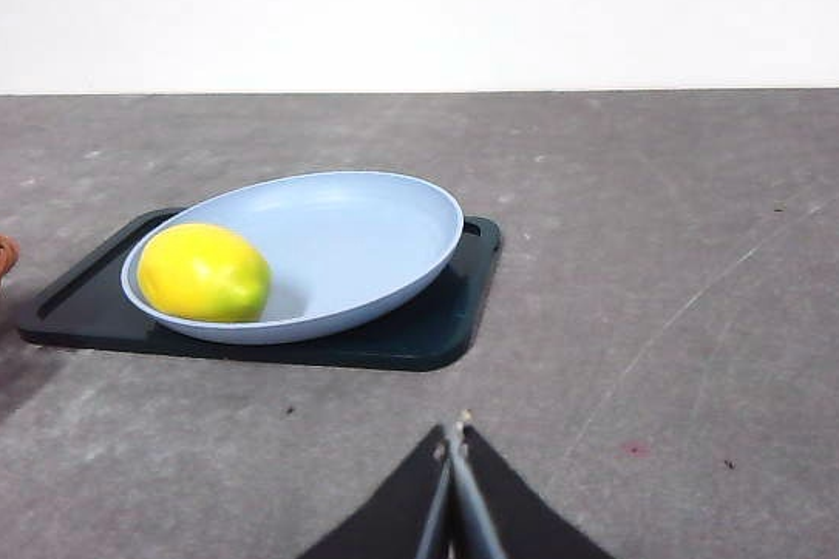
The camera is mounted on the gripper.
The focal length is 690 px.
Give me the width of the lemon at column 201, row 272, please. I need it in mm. 65 mm
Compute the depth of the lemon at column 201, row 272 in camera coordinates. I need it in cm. 34.7 cm
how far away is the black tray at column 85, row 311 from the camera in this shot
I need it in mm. 411 mm
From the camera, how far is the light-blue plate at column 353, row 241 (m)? 0.448 m
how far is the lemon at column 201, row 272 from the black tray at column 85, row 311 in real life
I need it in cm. 11.2 cm
